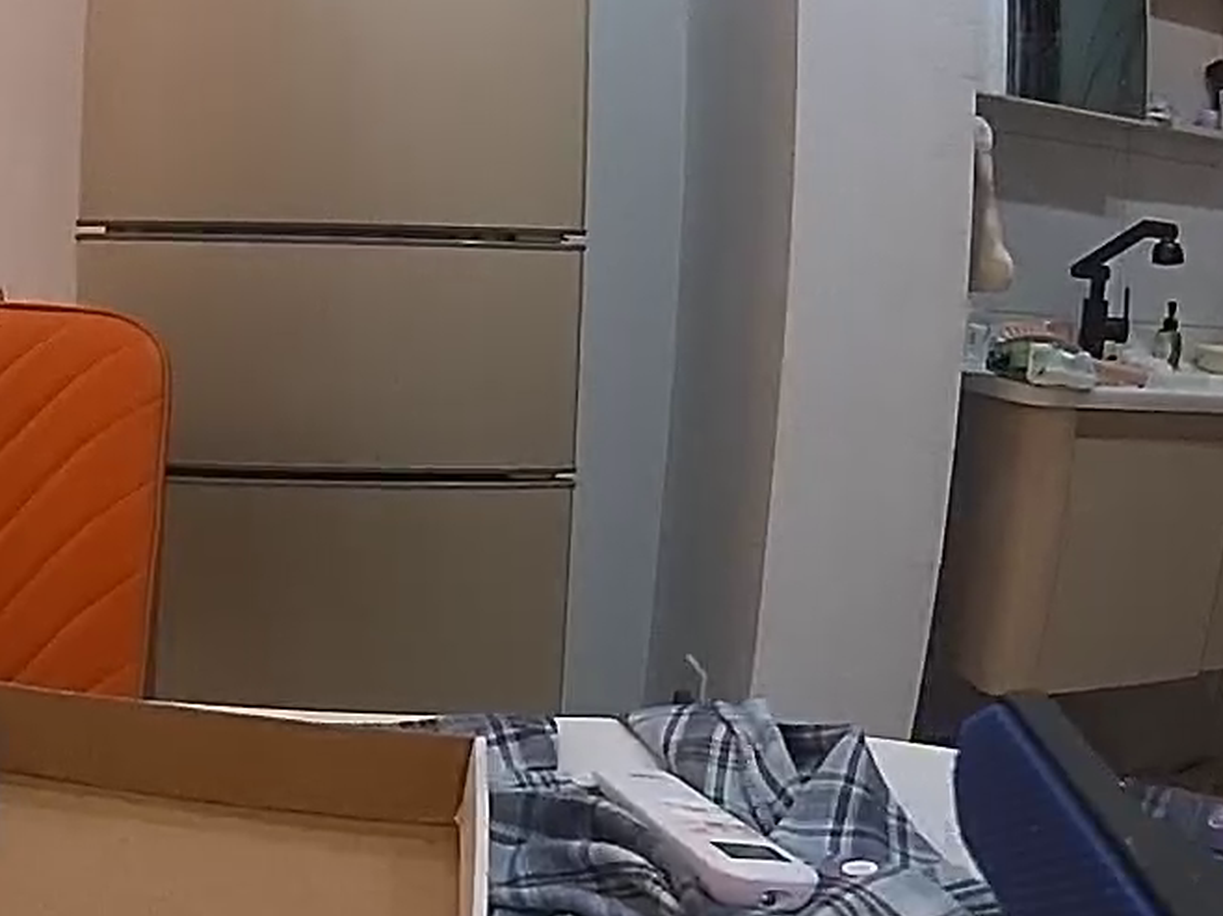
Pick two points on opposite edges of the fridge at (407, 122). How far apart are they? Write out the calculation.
Real span ≈ 51.6 cm
Edge pixels: (85, 115), (585, 127)
Span in pixels = √((585 − 85)² + (127 − 115)²) = 500 px
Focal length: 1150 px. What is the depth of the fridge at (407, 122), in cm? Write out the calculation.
Depth = focal length × real span ÷ span in pixels = 1150 × 51.6 ÷ 500 = 118.7 cm
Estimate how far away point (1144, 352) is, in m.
1.741
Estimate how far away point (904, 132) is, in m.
1.264
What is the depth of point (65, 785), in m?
0.424
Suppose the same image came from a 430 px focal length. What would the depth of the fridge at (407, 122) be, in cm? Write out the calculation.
Depth = focal length × real span ÷ span in pixels = 430 × 51.6 ÷ 500 = 44.4 cm
